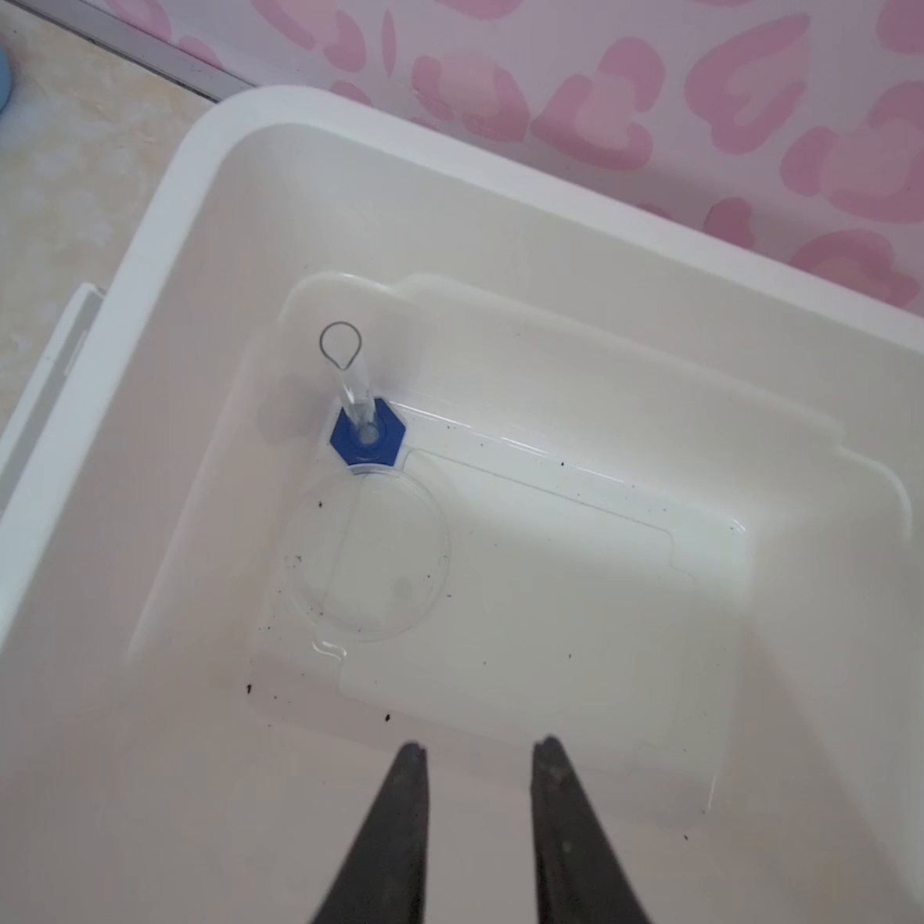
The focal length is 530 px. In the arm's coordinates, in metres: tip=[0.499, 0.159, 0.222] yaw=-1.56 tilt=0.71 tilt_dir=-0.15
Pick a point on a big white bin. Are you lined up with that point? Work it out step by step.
Big white bin: at (870, 760)
Spot straight below the gripper: (421, 656)
Offset right in the picture ≈ 0.186 m
Offset up in the picture ≈ -0.035 m
Picture right, in the arm's axes = (cos(yaw), sin(yaw)) = (cos(-1.56), sin(-1.56)) = (0.011, -1.000)
Picture up, in the arm's axes = (-sin(yaw), cos(yaw)) = (1.000, 0.011)
Move = offset right × picture right + offset up × picture up = 0.186 × (0.011, -1.000) + (-0.035) × (1.000, 0.011) = (-0.033, -0.186) m
Target = tip + move = (0.499, 0.159) + (-0.033, -0.186) = (0.466, -0.027) m
Distance to move = √((-0.033)² + (-0.186)²) = 0.189 m
Lined up (within 0.02 m)? 0.189 ≥ 0.02, so no
